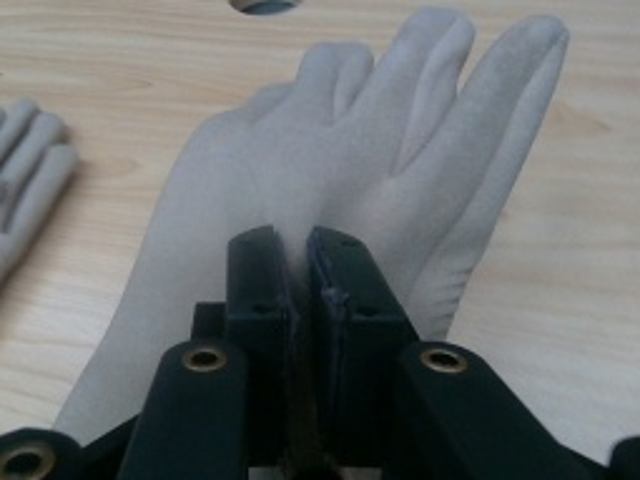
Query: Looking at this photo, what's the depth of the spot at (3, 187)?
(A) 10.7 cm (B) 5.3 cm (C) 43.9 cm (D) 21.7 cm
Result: D
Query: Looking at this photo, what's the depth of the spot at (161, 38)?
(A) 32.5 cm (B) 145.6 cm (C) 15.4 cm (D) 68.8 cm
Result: A
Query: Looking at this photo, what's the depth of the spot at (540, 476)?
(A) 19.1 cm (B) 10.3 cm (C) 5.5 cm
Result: C
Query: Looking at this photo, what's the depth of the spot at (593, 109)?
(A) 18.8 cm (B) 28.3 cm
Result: B
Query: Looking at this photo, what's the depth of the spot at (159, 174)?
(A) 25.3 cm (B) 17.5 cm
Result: A
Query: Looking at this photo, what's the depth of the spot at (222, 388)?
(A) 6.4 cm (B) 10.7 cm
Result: A
